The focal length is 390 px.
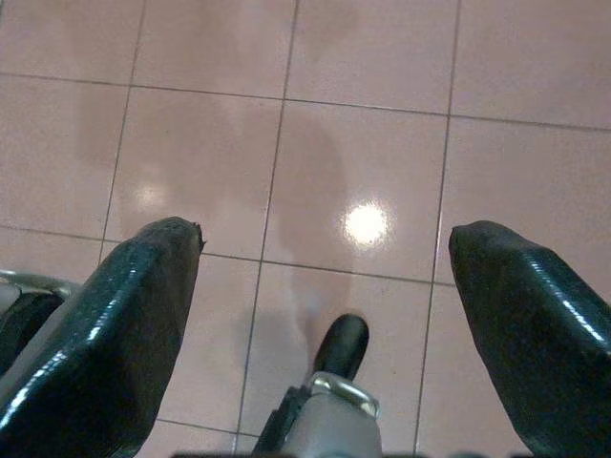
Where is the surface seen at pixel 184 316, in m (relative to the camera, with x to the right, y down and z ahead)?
(-0.028, 0.022, 0.090)

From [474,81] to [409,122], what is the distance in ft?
0.434

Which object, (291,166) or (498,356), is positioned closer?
(498,356)

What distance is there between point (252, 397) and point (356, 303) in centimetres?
23.6

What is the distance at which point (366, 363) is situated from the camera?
63.4cm

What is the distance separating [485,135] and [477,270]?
65.0 centimetres

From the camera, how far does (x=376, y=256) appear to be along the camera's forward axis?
649 mm

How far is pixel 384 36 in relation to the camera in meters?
0.690

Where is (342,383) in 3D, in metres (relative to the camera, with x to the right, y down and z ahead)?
(0.032, 0.137, 0.332)

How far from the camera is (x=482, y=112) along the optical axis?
66.1cm

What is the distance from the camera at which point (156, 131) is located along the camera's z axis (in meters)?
0.722

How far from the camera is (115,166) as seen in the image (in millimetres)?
721

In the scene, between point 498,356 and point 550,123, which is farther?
point 550,123

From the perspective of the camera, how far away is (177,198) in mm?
704

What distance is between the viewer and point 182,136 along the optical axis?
715 millimetres

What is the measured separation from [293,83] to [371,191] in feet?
0.795

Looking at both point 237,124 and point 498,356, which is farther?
point 237,124

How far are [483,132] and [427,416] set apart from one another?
47.6 cm

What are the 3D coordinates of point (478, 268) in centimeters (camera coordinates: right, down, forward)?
(3.8, 1.0, 8.6)

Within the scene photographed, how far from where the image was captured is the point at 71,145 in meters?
0.736

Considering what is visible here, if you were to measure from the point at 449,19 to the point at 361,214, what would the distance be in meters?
0.378
